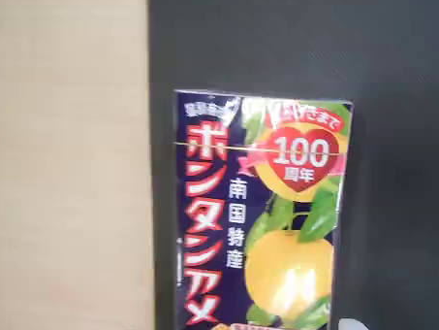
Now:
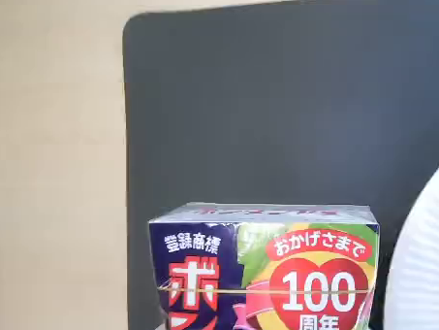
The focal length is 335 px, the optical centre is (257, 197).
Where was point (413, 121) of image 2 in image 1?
out of view
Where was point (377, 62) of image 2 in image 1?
out of view
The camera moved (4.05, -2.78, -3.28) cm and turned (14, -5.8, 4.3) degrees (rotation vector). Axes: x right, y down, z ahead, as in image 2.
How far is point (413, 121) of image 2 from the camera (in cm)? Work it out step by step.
In image 1: out of view, so can't triangulate
Depth ≈ 16.1 cm
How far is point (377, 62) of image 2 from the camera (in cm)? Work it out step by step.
In image 1: out of view, so can't triangulate
Depth ≈ 16.4 cm
